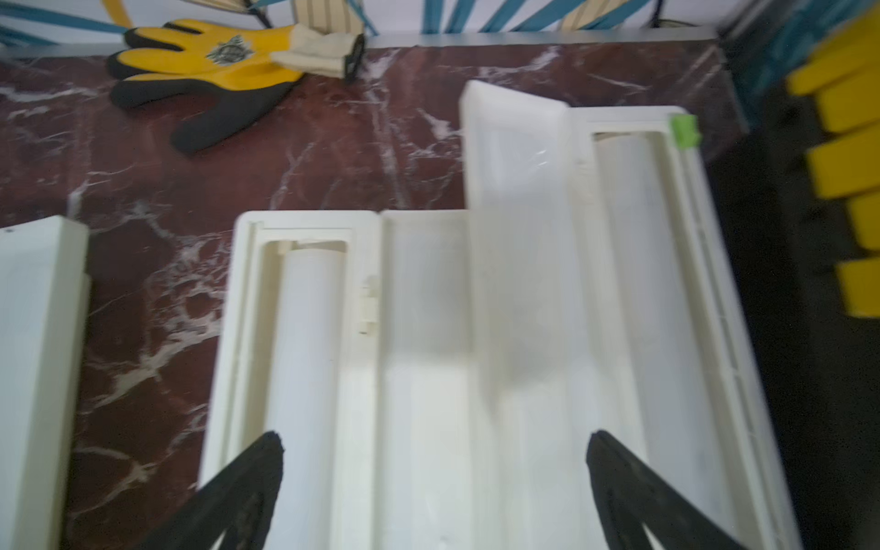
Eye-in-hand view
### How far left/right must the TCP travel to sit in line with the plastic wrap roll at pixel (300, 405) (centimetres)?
left: 7.8

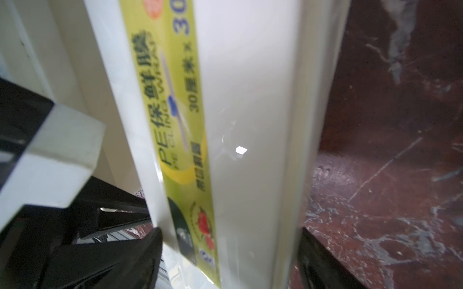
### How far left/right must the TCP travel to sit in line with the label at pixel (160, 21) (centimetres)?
left: 1.9

